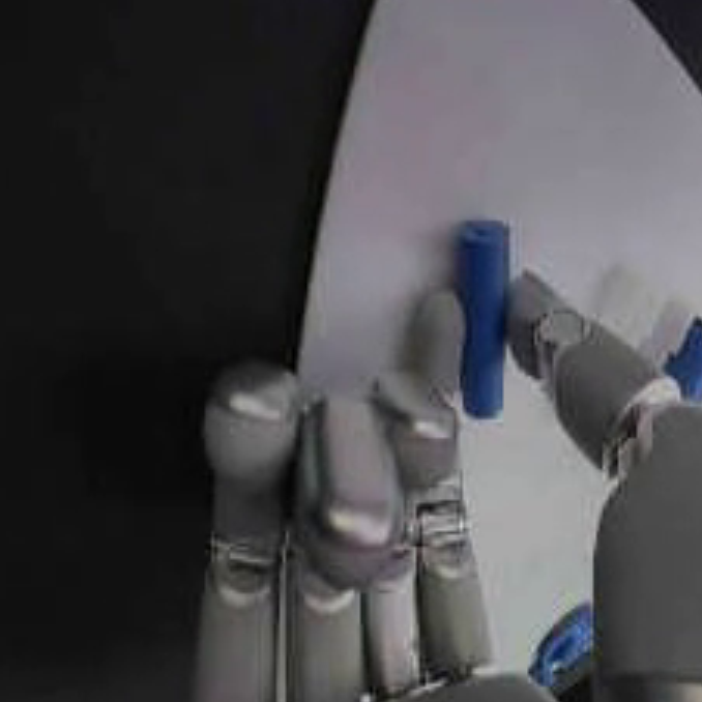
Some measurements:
Q: What's the depth to the board located at column 504, row 100?
A. 19.7 cm
B. 10.4 cm
C. 37.5 cm
D. 5.4 cm
A: B
Q: please estimate depth for pixel column 566, row 138
A. 18.9 cm
B. 11.2 cm
C. 6.7 cm
A: B
Q: Would you say pixel column 681, row 274 or pixel column 253, row 237 is farther from the camera?
A. pixel column 681, row 274
B. pixel column 253, row 237
A: A
Q: Range to the peg located at column 479, row 309?
A. 1.5 cm
B. 11.9 cm
C. 6.0 cm
D. 3.0 cm
A: B
Q: What's the distance to pixel column 153, row 588 from the camera position?
A. 51.2 cm
B. 26.7 cm
C. 14.0 cm
A: C
Q: Which is nearer in depth, pixel column 209, row 163 or pixel column 274, row 352?
A. pixel column 209, row 163
B. pixel column 274, row 352
A: A
